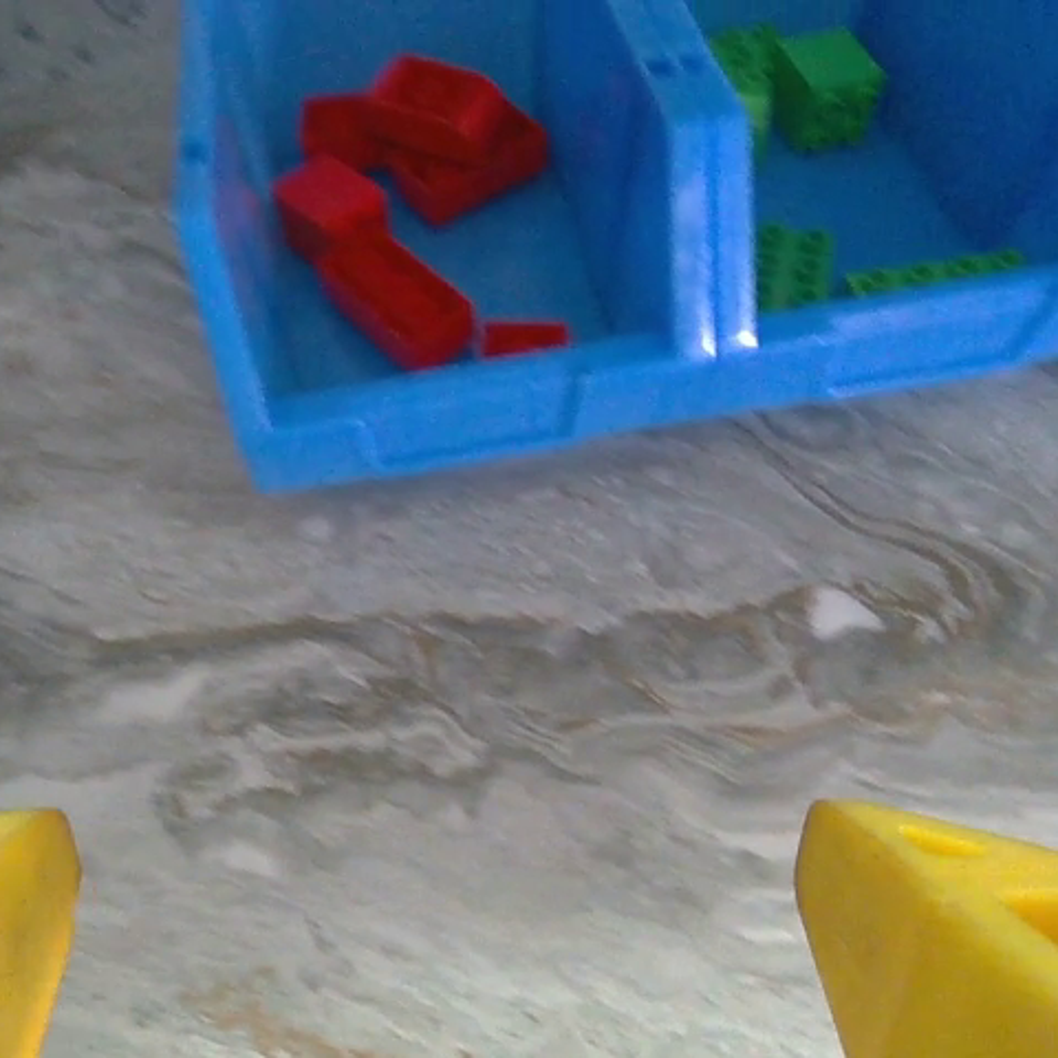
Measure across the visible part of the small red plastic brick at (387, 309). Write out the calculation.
True size ≈ 3.6 cm
Endpoints: (364, 334), (427, 266)
Apparent size = √((427 - 364)² + (334 - 266)²) = 93 px
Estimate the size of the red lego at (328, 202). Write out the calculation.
True size ≈ 4.2 cm
Endpoints: (283, 220), (376, 184)
Apparent size = √((376 - 283)² + (220 - 184)²) = 100 px
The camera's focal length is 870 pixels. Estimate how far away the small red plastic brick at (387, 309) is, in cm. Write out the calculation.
Depth = focal length × true size / apparent size = 870 × 3.6 / 93 = 33.7 cm
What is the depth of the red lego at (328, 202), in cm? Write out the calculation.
Depth = focal length × true size / apparent size = 870 × 4.2 / 100 = 36.5 cm
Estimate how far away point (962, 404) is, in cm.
31.6
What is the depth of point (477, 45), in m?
0.391
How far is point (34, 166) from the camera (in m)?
0.453
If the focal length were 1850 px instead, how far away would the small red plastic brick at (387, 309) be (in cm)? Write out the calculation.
Depth = focal length × true size / apparent size = 1850 × 3.6 / 93 = 71.6 cm
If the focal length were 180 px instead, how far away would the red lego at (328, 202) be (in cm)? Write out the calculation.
Depth = focal length × true size / apparent size = 180 × 4.2 / 100 = 7.6 cm
